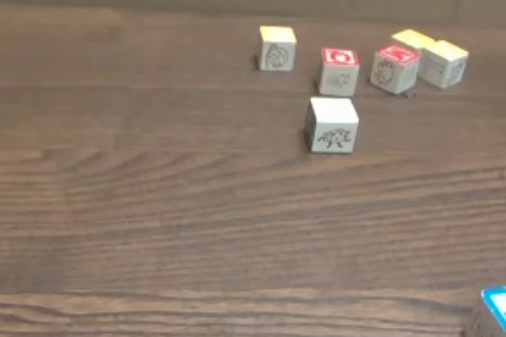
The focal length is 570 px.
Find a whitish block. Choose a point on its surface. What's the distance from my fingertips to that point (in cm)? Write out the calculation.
Where the fingertips would meet: pixel (235, 289), depth ≈ 9.5 cm
Whitish block: pixel (331, 121), depth ≈ 39.7 cm
Forward = object depth - fingertip depth = 39.7 - 9.5 = 30.2 cm
Right of the fingertips ≈ 6.3 cm
Down from the fingertips ≈ -1.0 cm
Total distance = √(forward² + right² + down²) = √(30.2² + 6.3² + (-1.0)²) = 30.9 cm
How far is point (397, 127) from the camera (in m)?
0.453
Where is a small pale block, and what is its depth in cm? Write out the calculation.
Pixel: (397, 60)
Edge pixels: (389, 92), (400, 46)
Size in the image = √((400 - 389)² + (92 - 46)²) = 47 px
Physical size ≈ 4.1 cm
Depth = focal length × physical size / size in the image = 570 × 4.1 / 47 = 49.7 cm
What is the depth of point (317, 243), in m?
0.337
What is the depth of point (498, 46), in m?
0.606
